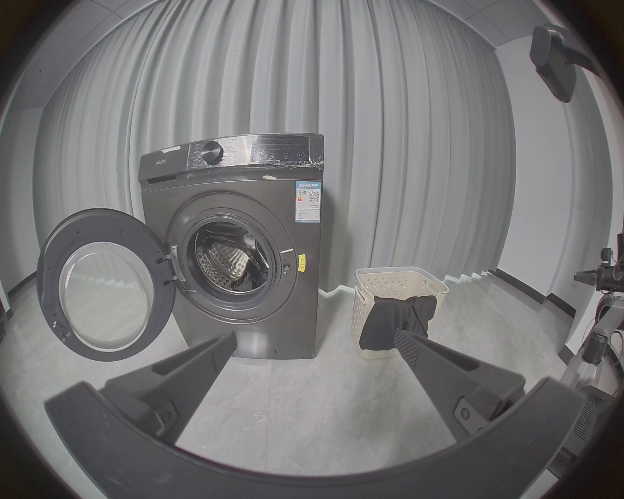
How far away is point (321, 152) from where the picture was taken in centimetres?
39.9

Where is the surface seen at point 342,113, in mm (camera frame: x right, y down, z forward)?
(178, -767, 791)

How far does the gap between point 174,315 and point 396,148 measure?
1.47 metres

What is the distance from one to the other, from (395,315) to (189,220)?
29.28 inches

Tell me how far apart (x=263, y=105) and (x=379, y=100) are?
68.1cm

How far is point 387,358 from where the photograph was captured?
0.66 metres

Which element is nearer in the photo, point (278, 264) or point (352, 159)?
point (278, 264)

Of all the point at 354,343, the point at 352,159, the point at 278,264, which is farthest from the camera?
the point at 352,159

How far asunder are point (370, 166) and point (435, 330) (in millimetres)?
1050

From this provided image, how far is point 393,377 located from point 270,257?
2.299 ft

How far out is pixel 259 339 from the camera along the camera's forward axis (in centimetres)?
59.9

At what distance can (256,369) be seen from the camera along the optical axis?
60.7 cm

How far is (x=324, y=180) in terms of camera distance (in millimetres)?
963

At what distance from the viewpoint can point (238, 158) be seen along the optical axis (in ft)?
1.27

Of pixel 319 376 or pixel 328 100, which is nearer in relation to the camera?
pixel 319 376

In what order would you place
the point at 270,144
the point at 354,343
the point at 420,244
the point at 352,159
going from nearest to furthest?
the point at 270,144 < the point at 354,343 < the point at 352,159 < the point at 420,244

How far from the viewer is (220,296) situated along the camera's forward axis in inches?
22.17

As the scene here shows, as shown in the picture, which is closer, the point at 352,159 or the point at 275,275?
the point at 275,275

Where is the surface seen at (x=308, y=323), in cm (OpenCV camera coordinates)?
(-1.0, 27.1, 58.4)

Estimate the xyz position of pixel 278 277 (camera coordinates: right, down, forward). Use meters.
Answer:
(-0.105, 0.092, 0.523)

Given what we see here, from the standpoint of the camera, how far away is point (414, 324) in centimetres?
52.7

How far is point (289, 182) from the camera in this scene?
0.42 metres

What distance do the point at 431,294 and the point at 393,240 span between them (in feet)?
1.58
